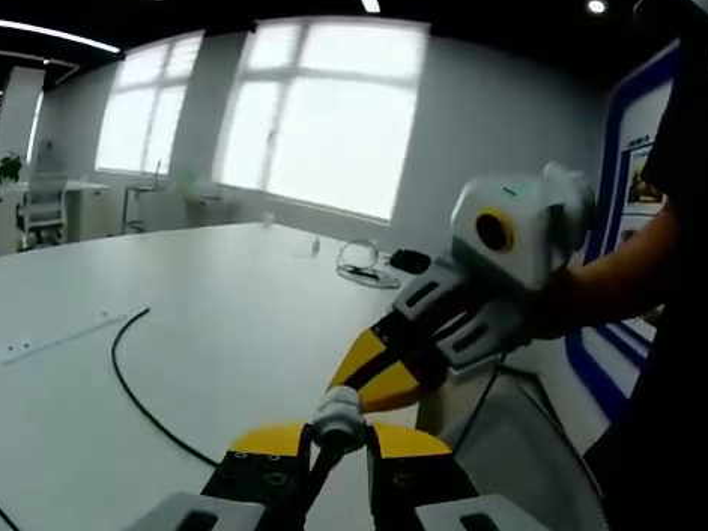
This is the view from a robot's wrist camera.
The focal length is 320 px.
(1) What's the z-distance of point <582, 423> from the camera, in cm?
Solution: Roughly 142.6 centimetres.
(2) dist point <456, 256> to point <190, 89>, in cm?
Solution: It's about 376.8 centimetres.
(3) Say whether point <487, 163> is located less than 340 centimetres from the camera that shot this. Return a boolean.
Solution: true
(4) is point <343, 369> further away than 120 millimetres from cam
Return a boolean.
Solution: true
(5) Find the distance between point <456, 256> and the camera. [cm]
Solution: It's 22.5 centimetres away.
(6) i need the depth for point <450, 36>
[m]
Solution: I'd say 2.131 metres.
